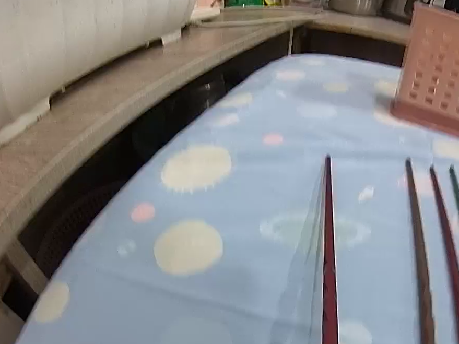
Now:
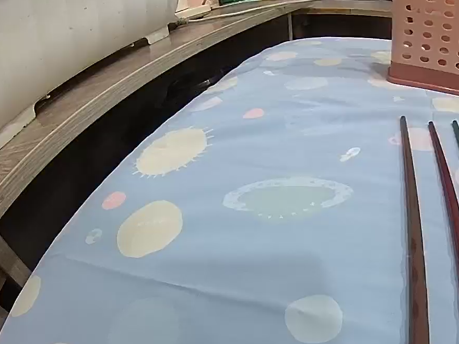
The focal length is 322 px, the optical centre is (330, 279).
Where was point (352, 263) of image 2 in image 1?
[374, 295]
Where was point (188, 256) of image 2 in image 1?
[232, 279]
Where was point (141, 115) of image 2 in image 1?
hidden
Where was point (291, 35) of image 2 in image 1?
[291, 47]
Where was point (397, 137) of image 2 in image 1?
[404, 180]
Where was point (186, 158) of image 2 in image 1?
[213, 178]
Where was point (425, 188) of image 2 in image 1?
[428, 231]
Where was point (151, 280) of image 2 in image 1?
[197, 298]
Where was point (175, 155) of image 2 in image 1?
[201, 173]
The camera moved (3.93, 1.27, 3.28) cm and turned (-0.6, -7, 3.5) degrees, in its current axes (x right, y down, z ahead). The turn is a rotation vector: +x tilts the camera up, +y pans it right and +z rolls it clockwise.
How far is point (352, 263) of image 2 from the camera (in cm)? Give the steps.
Same point in image 1: (374, 295)
Lens distortion: small
Corrected for the turn = (374, 295) rotated by (0.6, 7, -3.5) degrees = (416, 288)
Shift in x = 416 - 352 = 64 px
Pixels from centre = 416 - 330 = 86 px
Depth = (focal length × move right - pixels from centre × move ahead) / shift = (322 × 3.93 - 86 × 3.28) / 64 = (1265.46 - 282.08) / 64 = 983.38 / 64 = 15.4 cm
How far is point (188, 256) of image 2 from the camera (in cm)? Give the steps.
Same point in image 1: (232, 279)
Lens distortion: too large to triangulate
Depth ≈ 15.8 cm
